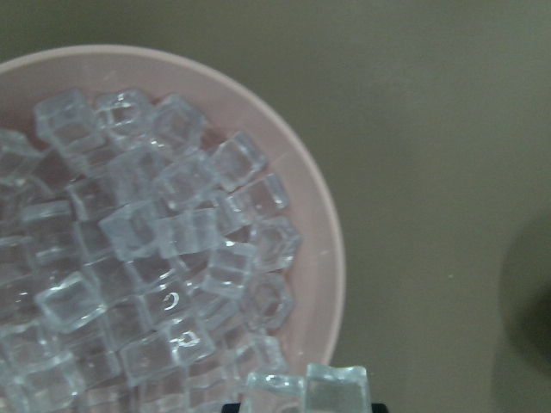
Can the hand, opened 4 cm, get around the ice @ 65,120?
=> yes
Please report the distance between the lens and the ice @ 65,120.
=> 19.0 cm
